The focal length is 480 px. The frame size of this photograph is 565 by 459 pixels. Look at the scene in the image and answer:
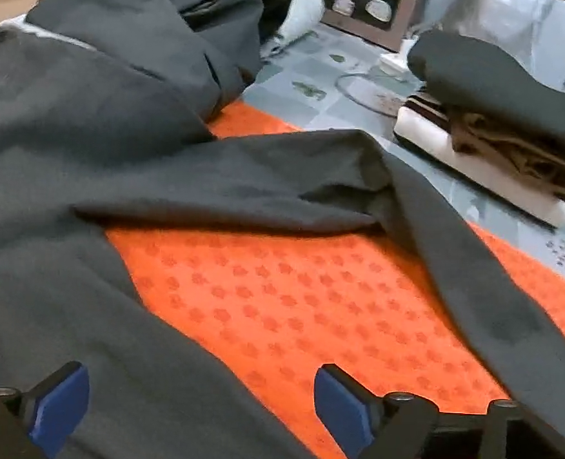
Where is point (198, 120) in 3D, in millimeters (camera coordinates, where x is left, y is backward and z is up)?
(80, -463, 107)

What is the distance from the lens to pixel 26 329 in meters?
0.257

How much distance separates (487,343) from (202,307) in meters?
0.240

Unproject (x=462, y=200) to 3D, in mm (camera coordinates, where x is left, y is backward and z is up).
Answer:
(-225, -576, 37)

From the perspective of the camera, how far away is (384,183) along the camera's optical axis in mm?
434

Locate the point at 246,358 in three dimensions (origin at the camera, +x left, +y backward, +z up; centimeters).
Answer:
(2.3, -31.2, -8.5)

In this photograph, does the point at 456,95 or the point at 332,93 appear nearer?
the point at 456,95

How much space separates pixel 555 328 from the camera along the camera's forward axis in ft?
1.378

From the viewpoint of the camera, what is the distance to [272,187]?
45.0 cm

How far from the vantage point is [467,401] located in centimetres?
33.4

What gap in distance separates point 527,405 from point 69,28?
0.597 metres

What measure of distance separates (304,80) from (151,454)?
0.624 metres

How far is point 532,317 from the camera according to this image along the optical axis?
0.418 m

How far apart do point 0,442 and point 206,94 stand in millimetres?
450

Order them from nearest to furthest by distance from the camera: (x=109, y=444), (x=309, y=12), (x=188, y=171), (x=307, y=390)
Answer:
(x=109, y=444) < (x=307, y=390) < (x=188, y=171) < (x=309, y=12)

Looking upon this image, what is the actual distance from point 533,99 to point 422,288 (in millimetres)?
322

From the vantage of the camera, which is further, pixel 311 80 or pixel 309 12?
pixel 309 12

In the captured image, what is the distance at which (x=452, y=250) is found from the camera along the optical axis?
40.7cm

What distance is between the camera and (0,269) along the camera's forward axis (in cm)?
28.4

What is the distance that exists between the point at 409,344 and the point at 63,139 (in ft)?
1.090

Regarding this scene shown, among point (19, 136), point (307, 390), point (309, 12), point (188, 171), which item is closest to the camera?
point (307, 390)

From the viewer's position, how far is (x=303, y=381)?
31.0 centimetres
